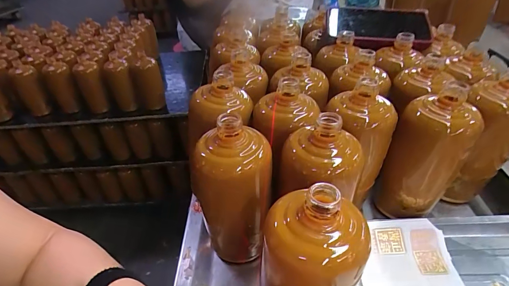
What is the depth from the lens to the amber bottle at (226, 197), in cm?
35.8
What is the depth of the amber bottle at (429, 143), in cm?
39.9
